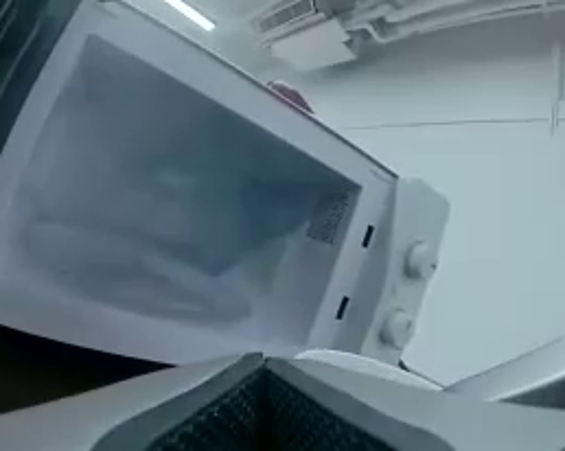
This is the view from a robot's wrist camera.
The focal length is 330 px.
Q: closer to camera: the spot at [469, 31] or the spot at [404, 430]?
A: The spot at [404, 430]
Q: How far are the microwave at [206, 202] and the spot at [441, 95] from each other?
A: 242.3 cm
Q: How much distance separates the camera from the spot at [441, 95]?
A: 228.4 cm
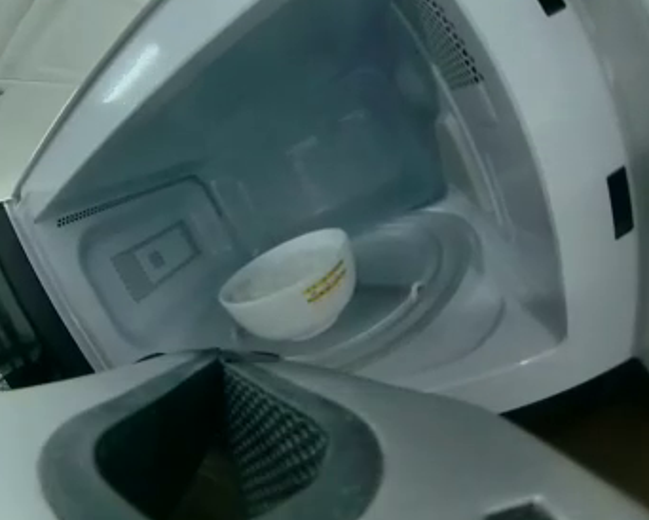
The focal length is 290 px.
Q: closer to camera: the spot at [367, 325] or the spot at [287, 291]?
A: The spot at [287, 291]
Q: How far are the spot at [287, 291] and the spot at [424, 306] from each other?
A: 8.7 cm
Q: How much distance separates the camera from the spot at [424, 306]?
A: 18.6 cm
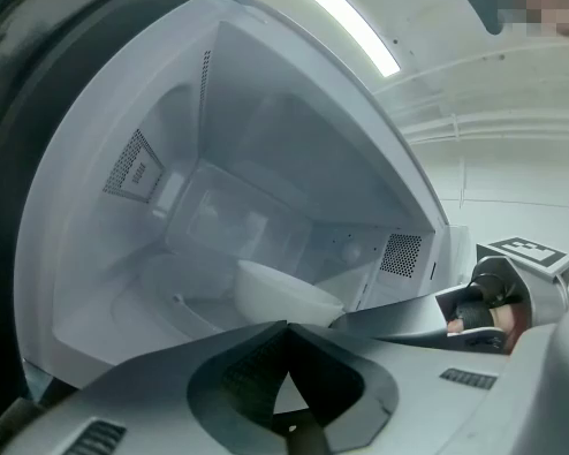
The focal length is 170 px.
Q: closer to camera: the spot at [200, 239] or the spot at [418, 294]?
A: The spot at [418, 294]
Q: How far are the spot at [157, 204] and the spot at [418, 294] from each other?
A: 37.4 cm
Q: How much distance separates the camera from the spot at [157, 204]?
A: 23.1 cm
